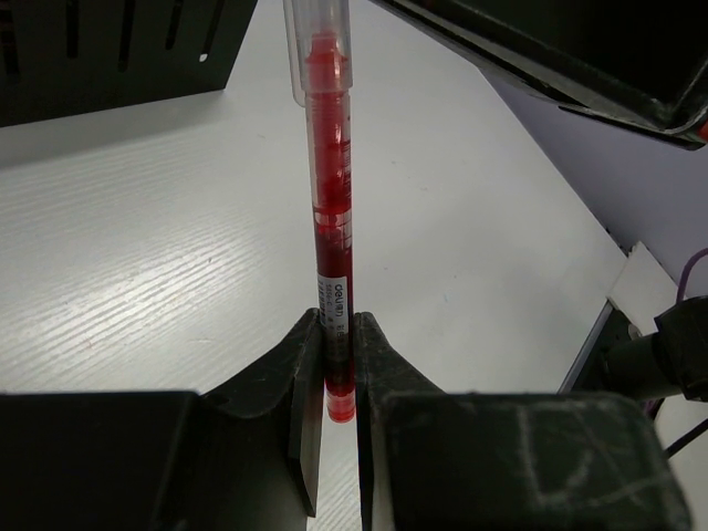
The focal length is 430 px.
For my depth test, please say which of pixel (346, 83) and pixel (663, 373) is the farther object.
pixel (663, 373)
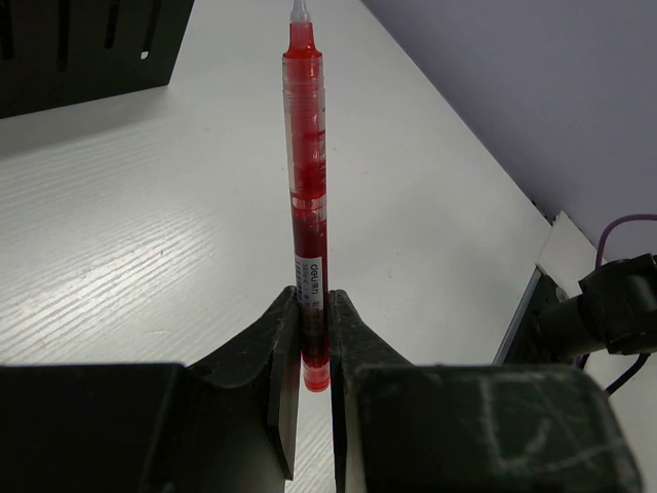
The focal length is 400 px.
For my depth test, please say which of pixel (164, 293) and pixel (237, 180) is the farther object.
pixel (237, 180)
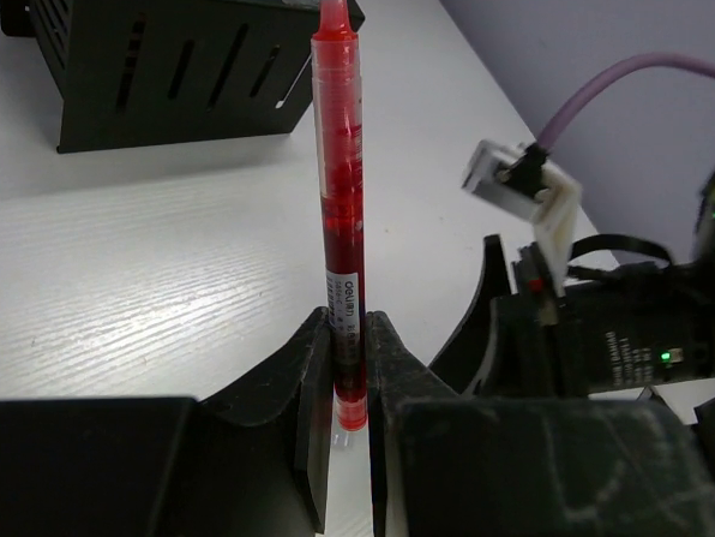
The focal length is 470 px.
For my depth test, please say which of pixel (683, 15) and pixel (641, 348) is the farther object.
pixel (683, 15)
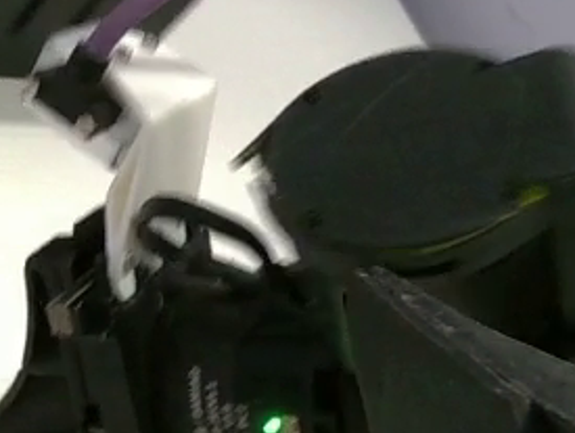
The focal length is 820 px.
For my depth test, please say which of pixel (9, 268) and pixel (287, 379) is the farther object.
pixel (9, 268)
